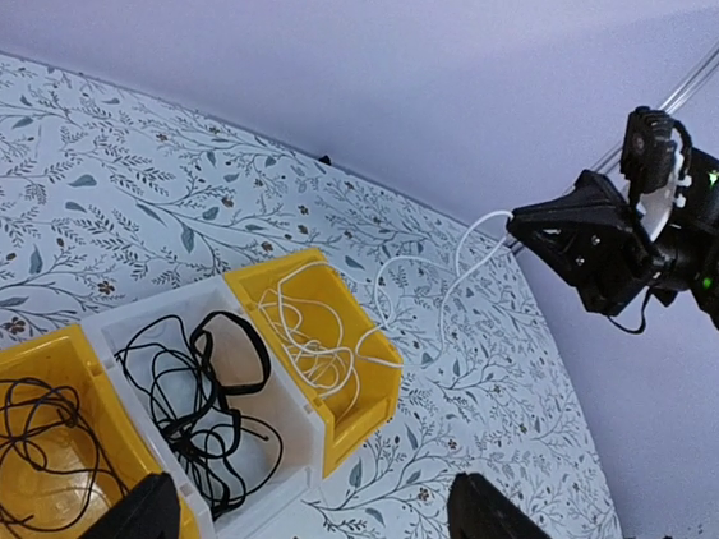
The yellow bin at x=59, y=356 closer than 17 centimeters to the fingertips? Write 1 for yes and 0 for no. -> 0
